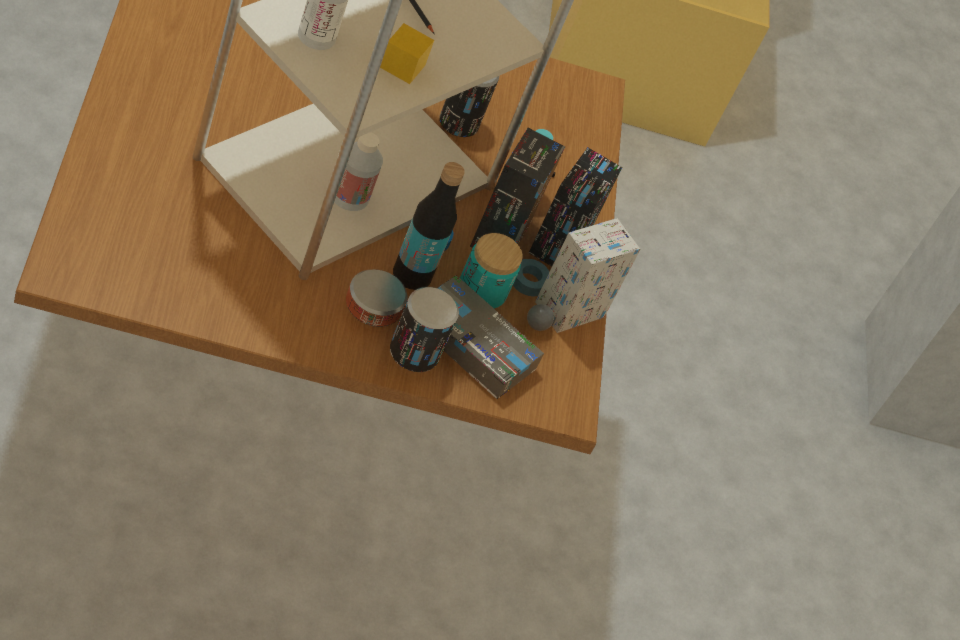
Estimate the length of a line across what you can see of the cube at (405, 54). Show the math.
Actual span ≈ 6.9 cm
Opposite edges: (394, 75), (418, 32)
Span in the image = √((418 - 394)² + (75 - 32)²) = 49 px
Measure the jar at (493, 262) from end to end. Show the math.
Actual span ≈ 9.5 cm
Opposite edges: (479, 295), (506, 236)
Span in the image = √((506 - 479)² + (295 - 236)²) = 65 px
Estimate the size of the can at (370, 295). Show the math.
Actual span ≈ 8.2 cm
Opposite edges: (349, 288), (403, 308)
Span in the image = √((403 - 349)² + (308 - 288)²) = 58 px
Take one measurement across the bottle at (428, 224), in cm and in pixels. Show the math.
Actual span ≈ 5.7 cm
Opposite edges: (413, 218), (450, 233)
Span in the image = √((450 - 413)² + (233 - 218)²) = 40 px
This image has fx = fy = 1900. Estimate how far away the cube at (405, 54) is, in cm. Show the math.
Depth = focal length · actual span / span in the image = 1900 · 6.9 / 49 = 267.6 cm
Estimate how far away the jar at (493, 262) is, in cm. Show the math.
Depth = focal length · actual span / span in the image = 1900 · 9.5 / 65 = 277.7 cm
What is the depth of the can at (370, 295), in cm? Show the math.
Depth = focal length · actual span / span in the image = 1900 · 8.2 / 58 = 268.6 cm
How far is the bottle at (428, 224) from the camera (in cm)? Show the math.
Depth = focal length · actual span / span in the image = 1900 · 5.7 / 40 = 270.8 cm
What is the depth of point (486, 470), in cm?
370.4
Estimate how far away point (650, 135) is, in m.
4.446
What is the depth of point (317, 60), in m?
2.606
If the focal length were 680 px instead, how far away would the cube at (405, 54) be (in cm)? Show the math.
Depth = focal length · actual span / span in the image = 680 · 6.9 / 49 = 95.8 cm
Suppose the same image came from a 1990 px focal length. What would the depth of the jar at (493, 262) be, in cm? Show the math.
Depth = focal length · actual span / span in the image = 1990 · 9.5 / 65 = 290.8 cm
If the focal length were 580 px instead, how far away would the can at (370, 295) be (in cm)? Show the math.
Depth = focal length · actual span / span in the image = 580 · 8.2 / 58 = 82.0 cm
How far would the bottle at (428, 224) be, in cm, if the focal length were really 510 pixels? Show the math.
Depth = focal length · actual span / span in the image = 510 · 5.7 / 40 = 72.7 cm
